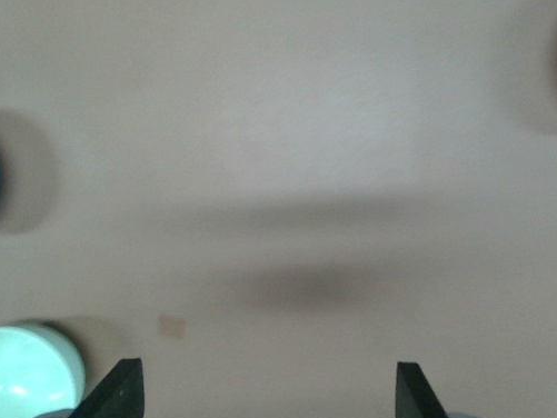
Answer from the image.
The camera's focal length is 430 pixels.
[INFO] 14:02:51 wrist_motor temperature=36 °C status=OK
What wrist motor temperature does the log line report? The log line reports a wrist motor temperature of 36 °C.
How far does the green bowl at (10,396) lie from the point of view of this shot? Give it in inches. about 19.0 inches
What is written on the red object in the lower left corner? It's pale mint green, not red, and no writing is visible.
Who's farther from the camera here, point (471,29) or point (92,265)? point (92,265)
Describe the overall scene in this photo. A mostly bare, pale greyish surface fills the view, with soft dark shadows across the middle and near the side edges. A rounded, shiny object is partly visible in the lower left corner. Two dark gripper fingertips poke in from the bottom edge.
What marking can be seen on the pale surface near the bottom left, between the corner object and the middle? There is a small, faint tan square patch on the surface.
